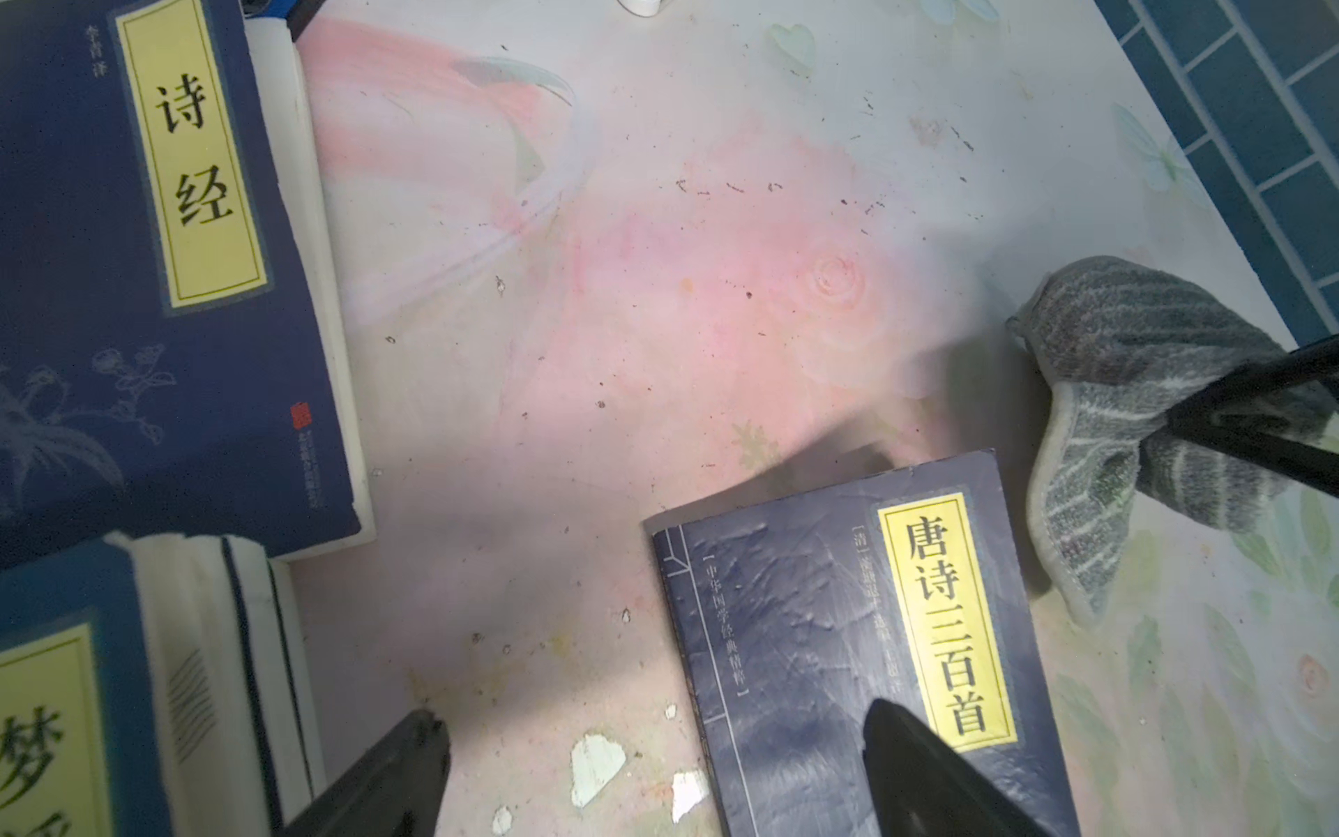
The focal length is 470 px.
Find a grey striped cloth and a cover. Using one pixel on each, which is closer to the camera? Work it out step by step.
Grey striped cloth: pixel (1130, 434), depth ~ 19.8 cm
Cover: pixel (811, 653), depth ~ 16.8 cm
Compare the depths: 16.8 < 19.8
Closer to the camera: cover
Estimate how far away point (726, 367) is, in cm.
21.1
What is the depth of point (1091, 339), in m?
0.201
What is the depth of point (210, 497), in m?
0.135
